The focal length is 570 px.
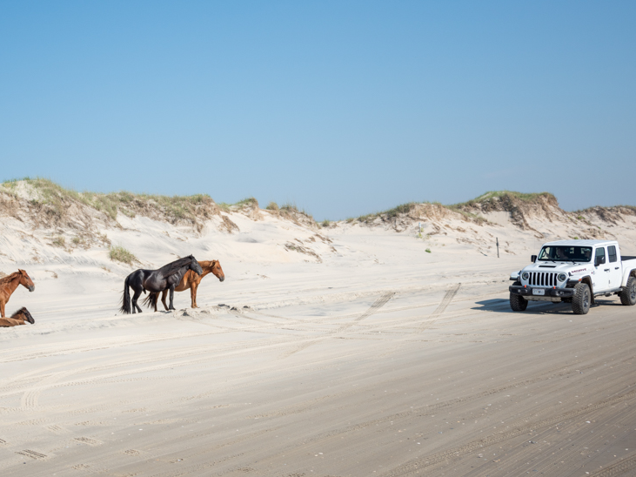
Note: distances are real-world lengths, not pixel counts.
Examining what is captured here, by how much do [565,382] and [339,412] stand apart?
3491 mm

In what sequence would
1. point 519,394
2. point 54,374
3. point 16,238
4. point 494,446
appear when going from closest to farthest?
point 494,446
point 519,394
point 54,374
point 16,238

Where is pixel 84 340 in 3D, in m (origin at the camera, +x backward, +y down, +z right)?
(-12.32, 2.23, -5.08)

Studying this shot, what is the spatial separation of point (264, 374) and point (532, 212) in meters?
53.0

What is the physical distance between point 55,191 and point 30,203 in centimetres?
176

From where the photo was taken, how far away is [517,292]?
16.1m

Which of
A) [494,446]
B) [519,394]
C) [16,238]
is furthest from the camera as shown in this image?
[16,238]

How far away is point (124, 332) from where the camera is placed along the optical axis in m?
13.4

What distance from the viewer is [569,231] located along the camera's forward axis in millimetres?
57184

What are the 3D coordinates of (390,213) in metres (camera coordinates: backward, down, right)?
(-51.88, -2.22, 6.47)

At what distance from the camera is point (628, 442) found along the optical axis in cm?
595

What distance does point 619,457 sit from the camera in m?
5.57

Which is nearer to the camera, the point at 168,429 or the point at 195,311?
the point at 168,429

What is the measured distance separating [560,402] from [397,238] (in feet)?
127

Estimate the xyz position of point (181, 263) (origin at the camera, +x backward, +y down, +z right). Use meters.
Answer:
(-16.45, 0.72, -3.95)

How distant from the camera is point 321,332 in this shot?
13.3 metres

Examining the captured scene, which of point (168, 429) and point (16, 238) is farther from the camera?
point (16, 238)

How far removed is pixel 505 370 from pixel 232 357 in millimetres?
4804

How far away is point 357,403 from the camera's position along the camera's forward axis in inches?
297

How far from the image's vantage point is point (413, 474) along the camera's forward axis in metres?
5.23

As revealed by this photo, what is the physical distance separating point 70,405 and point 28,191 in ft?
76.4

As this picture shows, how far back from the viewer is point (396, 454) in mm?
5716

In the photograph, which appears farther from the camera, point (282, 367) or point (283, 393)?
point (282, 367)
